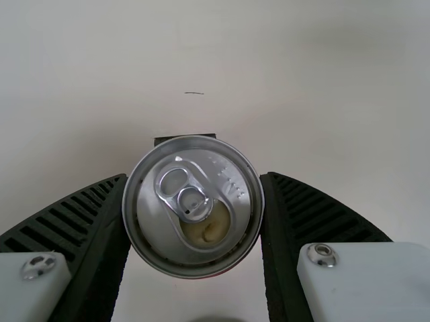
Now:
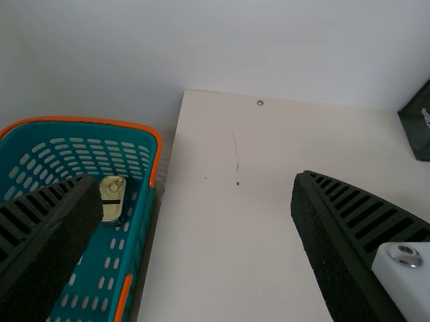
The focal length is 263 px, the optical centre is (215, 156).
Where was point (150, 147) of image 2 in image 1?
out of view
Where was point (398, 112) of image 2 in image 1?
out of view
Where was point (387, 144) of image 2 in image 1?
out of view
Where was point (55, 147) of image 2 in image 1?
out of view
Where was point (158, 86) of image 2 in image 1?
out of view
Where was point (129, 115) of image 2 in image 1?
out of view
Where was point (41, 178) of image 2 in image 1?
out of view
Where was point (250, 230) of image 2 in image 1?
[1, 92]
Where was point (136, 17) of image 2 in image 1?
out of view
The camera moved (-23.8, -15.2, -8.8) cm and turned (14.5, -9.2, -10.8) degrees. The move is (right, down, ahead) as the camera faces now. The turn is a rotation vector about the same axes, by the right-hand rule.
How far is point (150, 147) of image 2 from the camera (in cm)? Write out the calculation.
Match in image 1: out of view, so can't triangulate
Estimated depth ≈ 47.1 cm
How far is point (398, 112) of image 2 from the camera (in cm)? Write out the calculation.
Match in image 1: out of view, so can't triangulate
Estimated depth ≈ 58.8 cm
